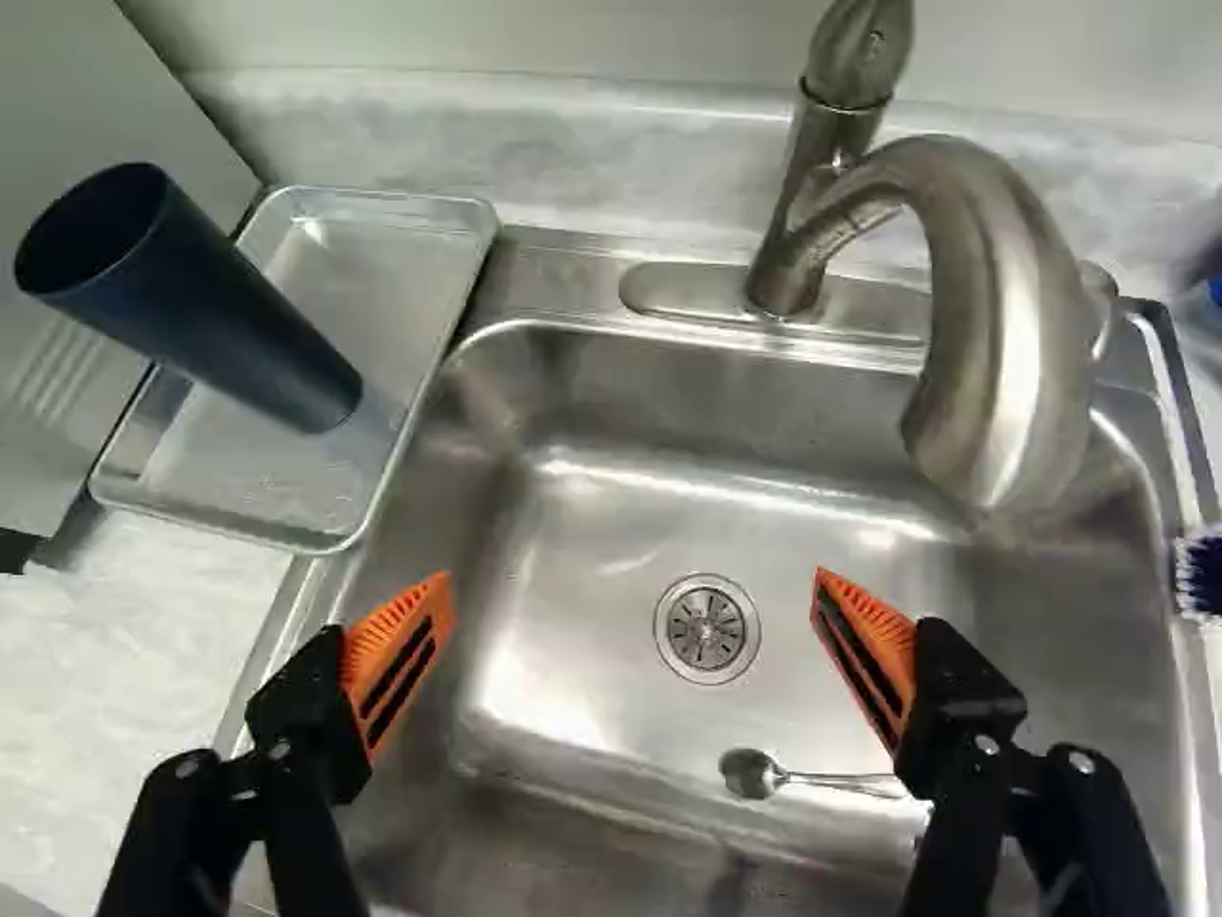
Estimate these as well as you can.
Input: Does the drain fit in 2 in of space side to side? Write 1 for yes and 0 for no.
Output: 0
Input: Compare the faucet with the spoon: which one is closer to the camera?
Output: The faucet.
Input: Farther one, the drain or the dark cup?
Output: The drain.
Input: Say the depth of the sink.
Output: 18.8 in.
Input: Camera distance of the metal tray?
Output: 13.9 in.
